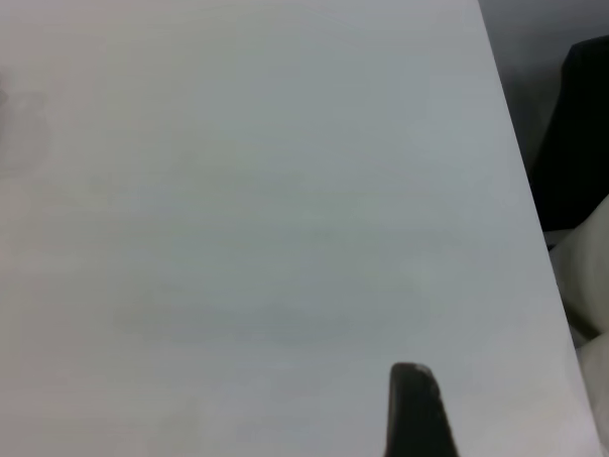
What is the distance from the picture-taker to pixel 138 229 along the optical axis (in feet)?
1.734

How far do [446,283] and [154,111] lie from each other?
321 millimetres

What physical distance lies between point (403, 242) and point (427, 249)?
21 mm

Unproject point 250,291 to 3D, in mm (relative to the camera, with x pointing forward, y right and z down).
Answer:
(506, -45, 52)

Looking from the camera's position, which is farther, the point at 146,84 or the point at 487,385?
the point at 146,84

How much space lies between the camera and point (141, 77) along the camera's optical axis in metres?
0.622

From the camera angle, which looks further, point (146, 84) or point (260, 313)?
point (146, 84)

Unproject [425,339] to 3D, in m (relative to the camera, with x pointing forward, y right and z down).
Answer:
(0.495, 0.098, 0.089)

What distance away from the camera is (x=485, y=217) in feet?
1.844

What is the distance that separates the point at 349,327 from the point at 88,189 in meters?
0.261

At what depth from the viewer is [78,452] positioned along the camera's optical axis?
1.410 feet

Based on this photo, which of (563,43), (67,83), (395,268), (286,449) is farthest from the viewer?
(563,43)

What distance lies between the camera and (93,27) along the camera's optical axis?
25.74 inches

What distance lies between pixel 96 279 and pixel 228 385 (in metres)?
0.142

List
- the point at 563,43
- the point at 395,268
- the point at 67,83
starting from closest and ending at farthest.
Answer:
the point at 395,268 → the point at 67,83 → the point at 563,43

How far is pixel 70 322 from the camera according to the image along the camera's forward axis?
0.480 meters

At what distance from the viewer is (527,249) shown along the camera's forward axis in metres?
0.548

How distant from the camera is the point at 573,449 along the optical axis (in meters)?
0.457

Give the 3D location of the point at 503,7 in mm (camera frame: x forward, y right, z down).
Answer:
(829, 263, -293)

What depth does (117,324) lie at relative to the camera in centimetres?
48.2

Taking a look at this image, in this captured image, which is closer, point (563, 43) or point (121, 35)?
point (121, 35)

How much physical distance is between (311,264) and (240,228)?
7.1cm

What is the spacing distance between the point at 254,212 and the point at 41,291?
187 mm
